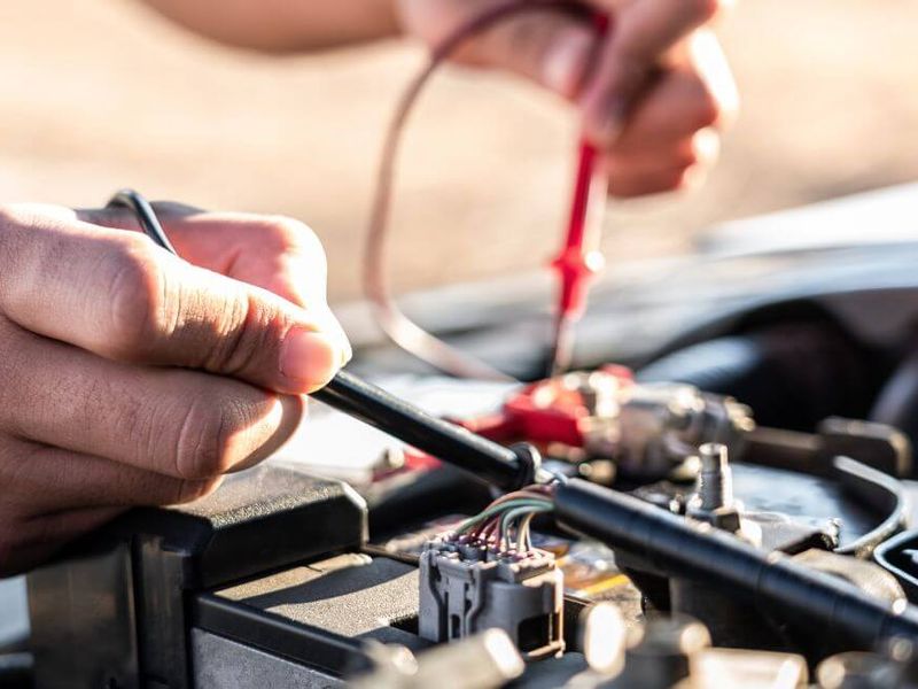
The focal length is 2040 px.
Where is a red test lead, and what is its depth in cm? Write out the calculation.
Location: (580, 245)
Endpoints: (562, 372), (607, 17)
Size in pixels = sqrt((607 - 562)**2 + (372 - 17)**2) = 358 px
Actual size ~ 11.6 cm
Depth = focal length * actual size / size in pixels = 2040 * 11.6 / 358 = 66.1 cm
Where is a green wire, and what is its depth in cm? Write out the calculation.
Location: (503, 509)
Endpoints: (456, 529), (550, 501)
Size in pixels = sqrt((550 - 456)**2 + (529 - 501)**2) = 98 px
Actual size ~ 1.8 cm
Depth = focal length * actual size / size in pixels = 2040 * 1.8 / 98 = 37.5 cm
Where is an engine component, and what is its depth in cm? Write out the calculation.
Location: (620, 419)
Endpoints: (461, 422), (753, 426)
Size in pixels = sqrt((753 - 461)**2 + (426 - 422)**2) = 292 px
Actual size ~ 7.6 cm
Depth = focal length * actual size / size in pixels = 2040 * 7.6 / 292 = 53.1 cm
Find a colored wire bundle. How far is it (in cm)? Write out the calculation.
Location: (510, 519)
Endpoints: (457, 535), (552, 494)
Size in pixels = sqrt((552 - 457)**2 + (535 - 494)**2) = 103 px
Actual size ~ 2.0 cm
Depth = focal length * actual size / size in pixels = 2040 * 2.0 / 103 = 39.6 cm
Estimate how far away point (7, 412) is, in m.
0.419
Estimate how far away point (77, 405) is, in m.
0.410
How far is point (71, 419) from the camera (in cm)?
41.2
